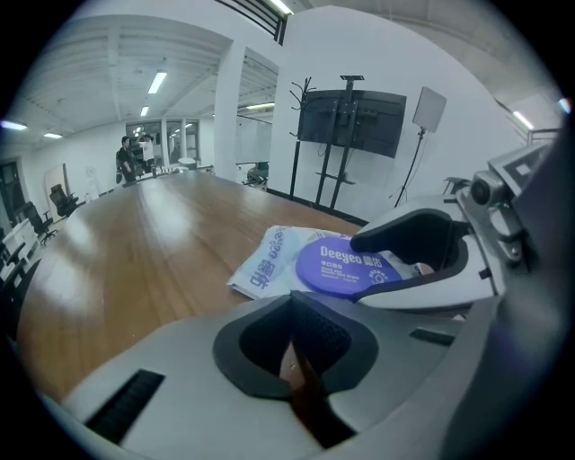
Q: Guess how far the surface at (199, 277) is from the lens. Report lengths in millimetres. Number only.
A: 120
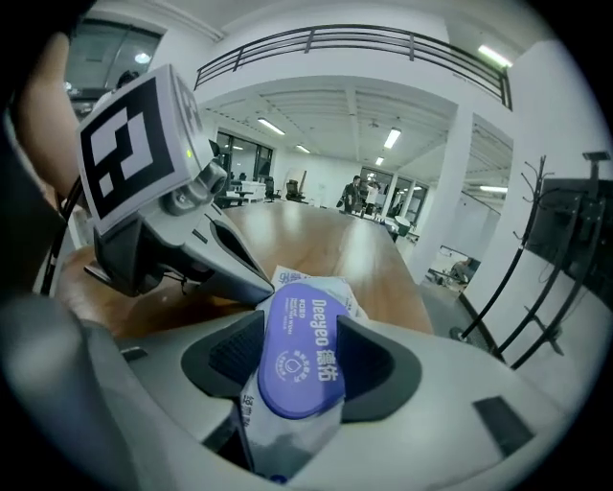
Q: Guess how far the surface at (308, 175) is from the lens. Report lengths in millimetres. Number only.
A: 5811
